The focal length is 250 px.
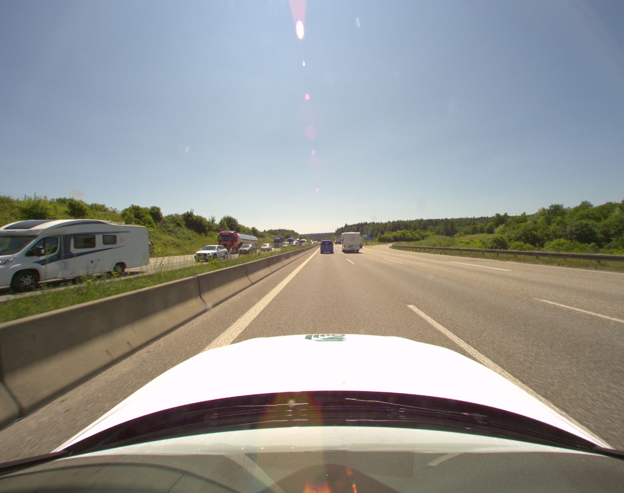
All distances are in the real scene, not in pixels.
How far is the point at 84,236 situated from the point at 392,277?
544 inches

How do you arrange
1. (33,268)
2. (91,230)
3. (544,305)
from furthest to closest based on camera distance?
1. (91,230)
2. (33,268)
3. (544,305)

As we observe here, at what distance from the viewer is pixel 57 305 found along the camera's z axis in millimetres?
3559

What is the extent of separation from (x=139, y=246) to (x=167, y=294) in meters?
12.3

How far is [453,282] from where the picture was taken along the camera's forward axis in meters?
8.90

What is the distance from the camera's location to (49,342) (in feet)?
9.04

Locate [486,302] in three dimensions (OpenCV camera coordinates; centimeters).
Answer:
(422, 135, 586)

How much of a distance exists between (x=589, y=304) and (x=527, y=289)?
5.95ft

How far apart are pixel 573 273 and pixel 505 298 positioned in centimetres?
829

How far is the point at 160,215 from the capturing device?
51.6 metres

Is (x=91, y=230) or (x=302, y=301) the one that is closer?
(x=302, y=301)

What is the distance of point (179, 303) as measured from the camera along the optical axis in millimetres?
5052

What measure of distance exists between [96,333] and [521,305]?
26.2ft

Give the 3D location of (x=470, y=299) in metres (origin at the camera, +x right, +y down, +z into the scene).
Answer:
(4.08, 1.34, 6.22)

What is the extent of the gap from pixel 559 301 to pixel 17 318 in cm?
969

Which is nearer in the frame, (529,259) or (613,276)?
(613,276)

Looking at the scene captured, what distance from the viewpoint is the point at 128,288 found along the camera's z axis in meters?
4.55

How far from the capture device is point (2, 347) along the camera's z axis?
2408mm

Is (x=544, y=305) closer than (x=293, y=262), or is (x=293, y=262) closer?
(x=544, y=305)

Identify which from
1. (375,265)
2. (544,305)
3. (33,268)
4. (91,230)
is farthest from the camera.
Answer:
(375,265)

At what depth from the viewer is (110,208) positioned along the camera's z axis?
45.1 meters

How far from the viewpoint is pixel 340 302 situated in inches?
250

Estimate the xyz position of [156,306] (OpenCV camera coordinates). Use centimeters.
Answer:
(-268, 102, 443)
